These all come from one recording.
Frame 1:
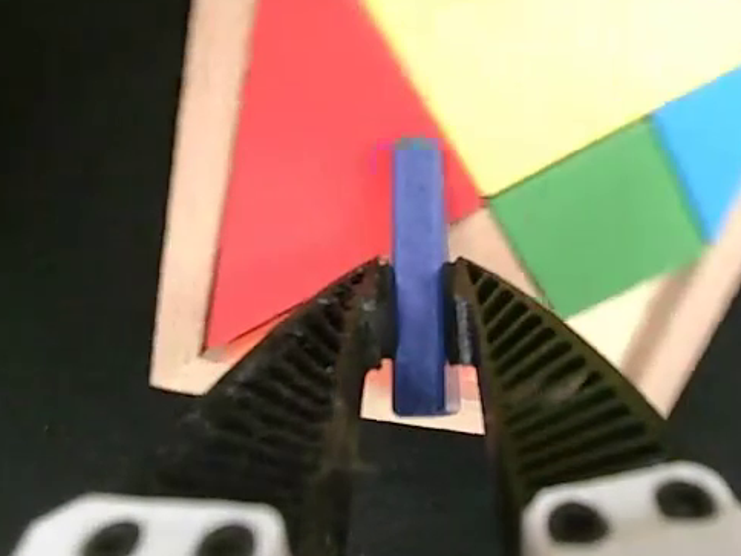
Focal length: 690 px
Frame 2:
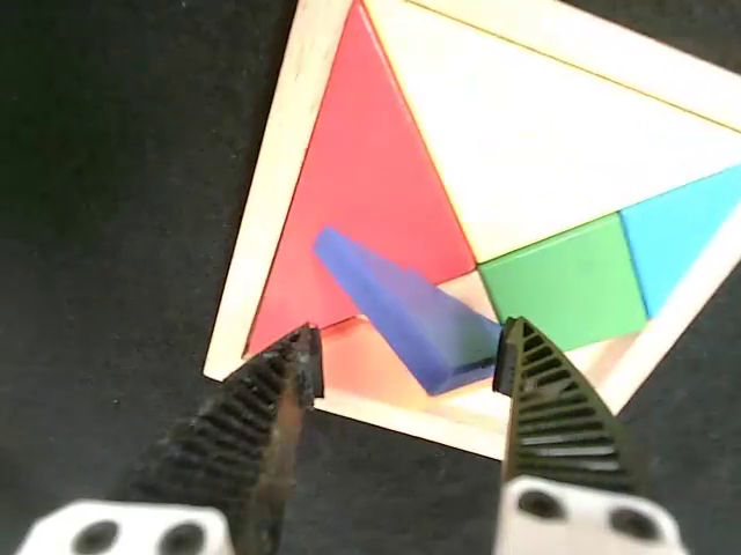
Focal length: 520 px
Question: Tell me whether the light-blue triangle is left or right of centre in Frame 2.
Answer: right

